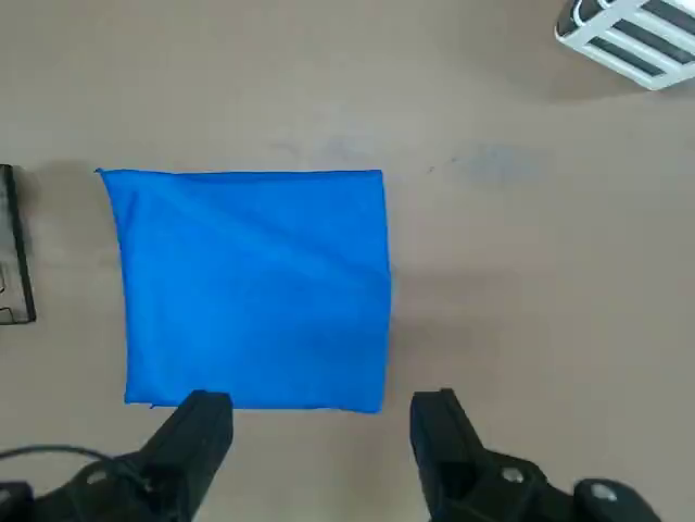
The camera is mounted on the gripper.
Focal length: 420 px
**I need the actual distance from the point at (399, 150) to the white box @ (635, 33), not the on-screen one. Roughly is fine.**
30 centimeters

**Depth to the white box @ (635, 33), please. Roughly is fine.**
47 centimeters

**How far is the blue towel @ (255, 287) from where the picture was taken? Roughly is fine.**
60 centimeters

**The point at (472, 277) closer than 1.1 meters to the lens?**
Yes

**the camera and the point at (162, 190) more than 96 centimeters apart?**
No

